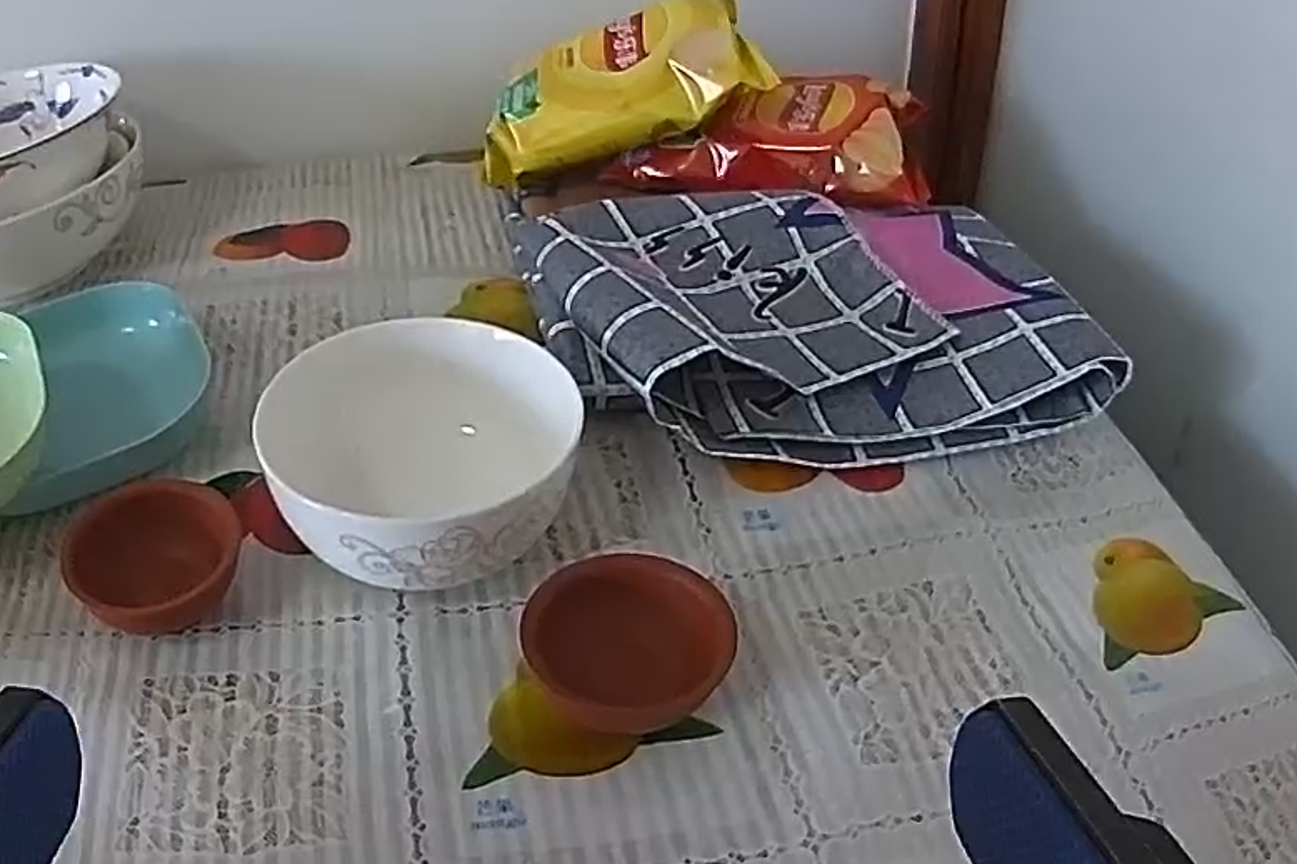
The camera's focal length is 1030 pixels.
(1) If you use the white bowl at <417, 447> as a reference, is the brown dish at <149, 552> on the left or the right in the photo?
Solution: left
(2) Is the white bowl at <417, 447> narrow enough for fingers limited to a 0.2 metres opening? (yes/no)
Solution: yes
